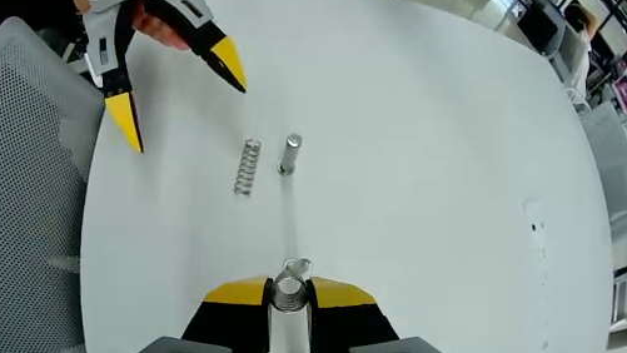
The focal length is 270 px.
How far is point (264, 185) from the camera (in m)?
0.253
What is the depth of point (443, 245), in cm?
24.7
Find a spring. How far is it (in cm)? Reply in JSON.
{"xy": [247, 172], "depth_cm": 25.6}
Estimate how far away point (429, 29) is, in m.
0.401
